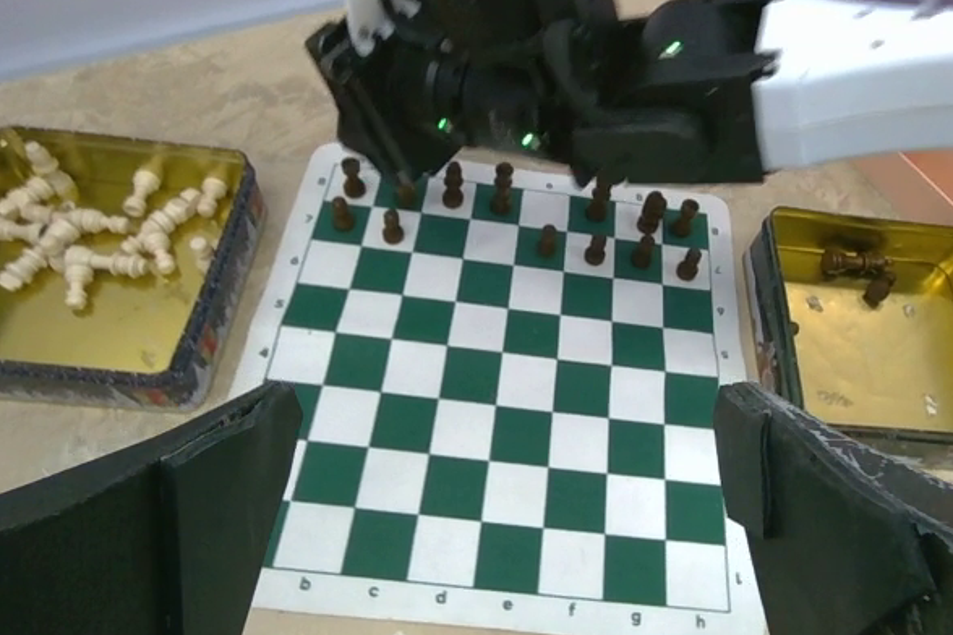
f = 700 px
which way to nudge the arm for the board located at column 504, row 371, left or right Hmm, left.
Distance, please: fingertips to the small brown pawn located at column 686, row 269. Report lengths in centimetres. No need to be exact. I estimate 39 centimeters.
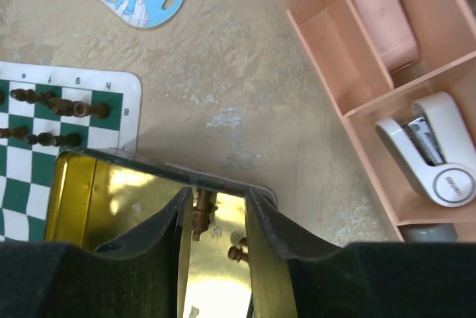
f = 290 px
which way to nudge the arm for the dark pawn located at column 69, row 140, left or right Hmm, left.
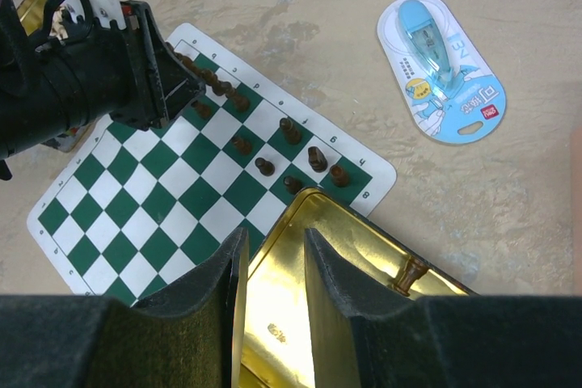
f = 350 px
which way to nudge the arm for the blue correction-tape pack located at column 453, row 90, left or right Hmm, right.
